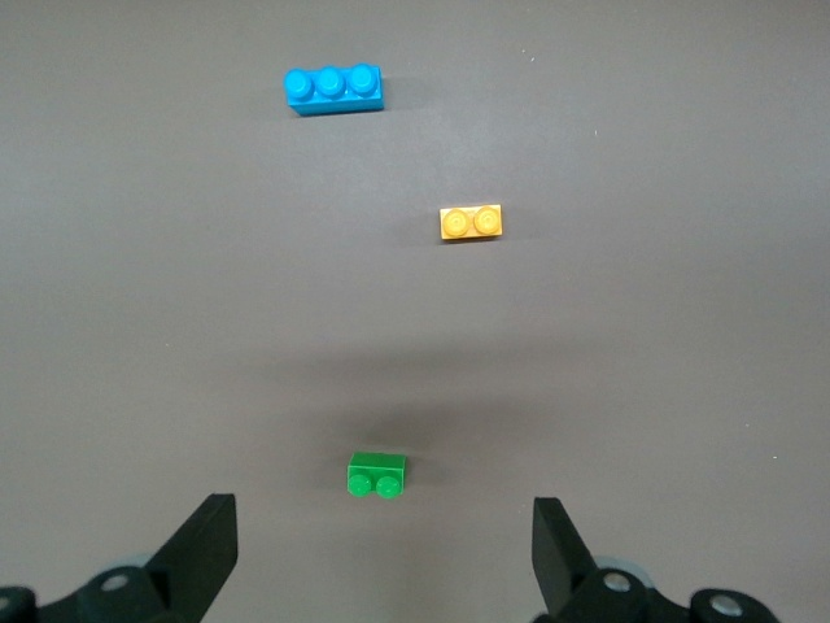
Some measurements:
If the picture were mirrored top-to-bottom, would the blue three-stud brick at (335, 88) then sit nearer the bottom edge than the green two-stud brick at (376, 474)?
yes
If detections are sorted by top-left-origin y in ascending order, which comes first, the green two-stud brick at (376, 474) or the blue three-stud brick at (335, 88)?
the blue three-stud brick
